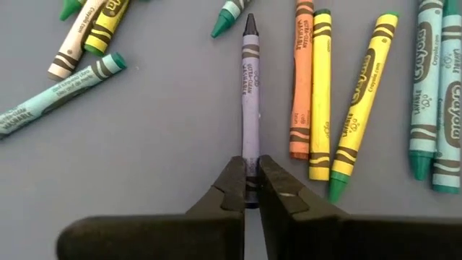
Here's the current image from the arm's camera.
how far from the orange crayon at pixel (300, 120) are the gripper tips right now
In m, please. 0.031 m
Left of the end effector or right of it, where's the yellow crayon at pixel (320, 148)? right
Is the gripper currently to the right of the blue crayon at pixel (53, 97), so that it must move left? yes
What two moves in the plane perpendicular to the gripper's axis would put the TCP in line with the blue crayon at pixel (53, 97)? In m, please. 0.098 m to the left and 0.029 m up
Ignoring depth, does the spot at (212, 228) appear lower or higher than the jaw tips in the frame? lower
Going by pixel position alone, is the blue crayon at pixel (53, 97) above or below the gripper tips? above
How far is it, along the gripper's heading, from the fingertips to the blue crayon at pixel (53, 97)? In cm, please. 1.7 cm
